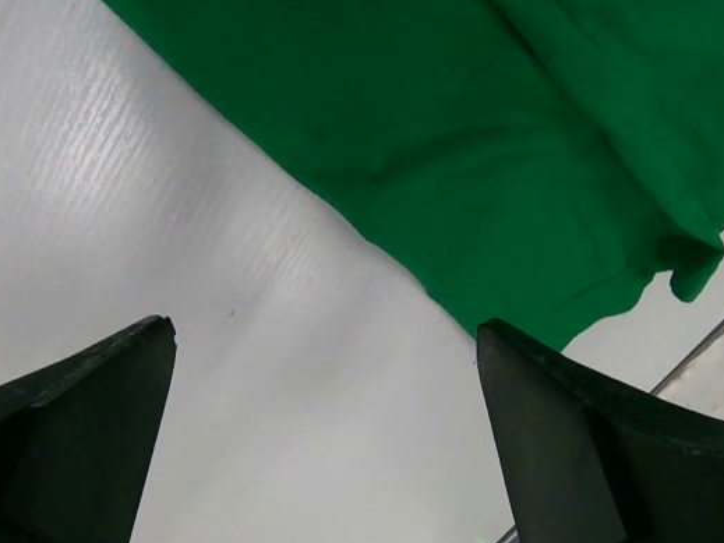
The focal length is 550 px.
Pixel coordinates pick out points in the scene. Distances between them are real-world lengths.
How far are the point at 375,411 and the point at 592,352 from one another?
120 mm

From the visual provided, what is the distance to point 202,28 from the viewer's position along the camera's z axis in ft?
0.576

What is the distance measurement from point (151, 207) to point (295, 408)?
0.396 feet

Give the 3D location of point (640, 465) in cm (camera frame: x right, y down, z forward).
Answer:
(3.5, 2.4, 6.9)

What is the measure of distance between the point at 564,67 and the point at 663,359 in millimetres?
194

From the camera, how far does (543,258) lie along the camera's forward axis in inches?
9.82

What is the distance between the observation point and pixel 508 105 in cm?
21.0

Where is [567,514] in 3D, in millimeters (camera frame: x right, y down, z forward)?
(35, 41, 93)

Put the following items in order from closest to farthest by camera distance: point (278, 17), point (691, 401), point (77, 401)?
point (77, 401)
point (278, 17)
point (691, 401)

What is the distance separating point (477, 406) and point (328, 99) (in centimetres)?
18.3

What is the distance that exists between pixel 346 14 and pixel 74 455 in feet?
0.509

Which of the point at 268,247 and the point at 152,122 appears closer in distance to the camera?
the point at 152,122

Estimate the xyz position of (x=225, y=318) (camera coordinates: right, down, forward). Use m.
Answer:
(-0.059, 0.020, 0.234)

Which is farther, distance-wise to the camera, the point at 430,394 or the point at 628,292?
the point at 430,394

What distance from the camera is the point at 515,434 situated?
0.120m

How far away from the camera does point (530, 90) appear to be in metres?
0.208

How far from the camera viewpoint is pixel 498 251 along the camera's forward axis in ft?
0.799

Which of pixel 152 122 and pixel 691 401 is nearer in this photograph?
pixel 152 122

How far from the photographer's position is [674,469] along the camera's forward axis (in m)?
0.062

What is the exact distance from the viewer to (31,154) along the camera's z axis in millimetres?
184

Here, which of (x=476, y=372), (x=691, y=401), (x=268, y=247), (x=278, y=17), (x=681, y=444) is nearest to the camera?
(x=681, y=444)

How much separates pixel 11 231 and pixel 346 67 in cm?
13.6

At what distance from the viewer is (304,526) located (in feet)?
1.027
